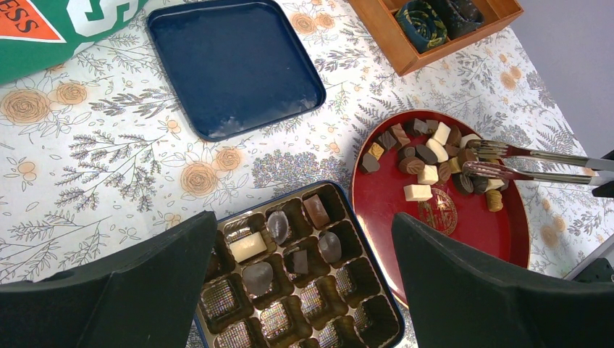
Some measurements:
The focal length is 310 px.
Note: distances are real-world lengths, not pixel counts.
Please compute the straight-line distance between point 502,270 and point 291,163. Round it.
Roughly 32 cm
Give me the range from the camera to point 271,292. Round it.
Roughly 32 cm
At what distance from the camera does point 339,212 appear? Round it.
Roughly 35 cm
Between point 240,307 and point 291,163, which is at greater depth?
Point 291,163
Give me the range from the camera to point 295,266. Round it.
Roughly 33 cm
Tell me the distance from the viewpoint to point 366,85. Round it.
Roughly 48 cm
